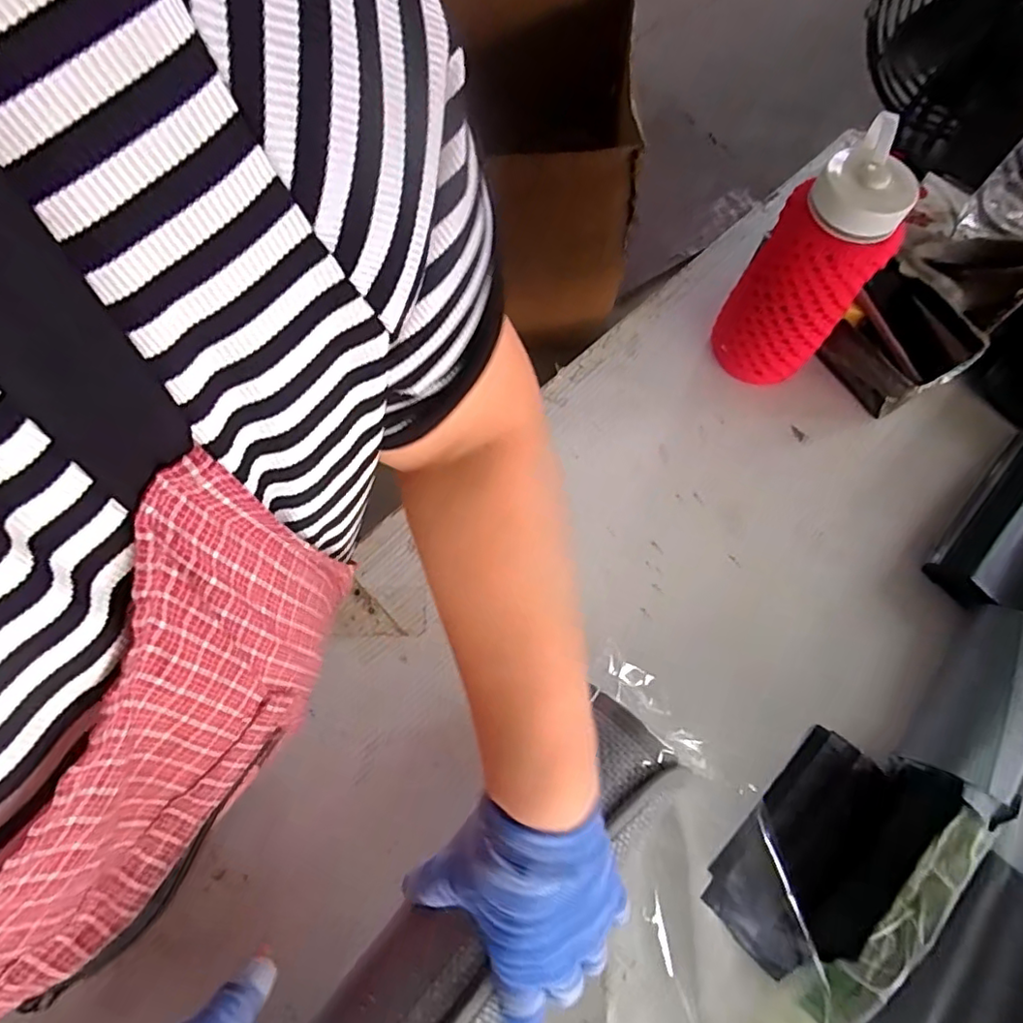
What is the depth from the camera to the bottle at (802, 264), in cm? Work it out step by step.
Edges: (897, 119), (711, 349)
True size parallel to the image plane ≈ 26.5 cm
Size in pixels = sqrt((897 - 711)^2 + (349 - 119)^2) = 296 px
Focal length ≈ 590 px
Distance from the camera = focal length * true size / size in pixels = 590 * 26.5 / 296 = 52.8 cm
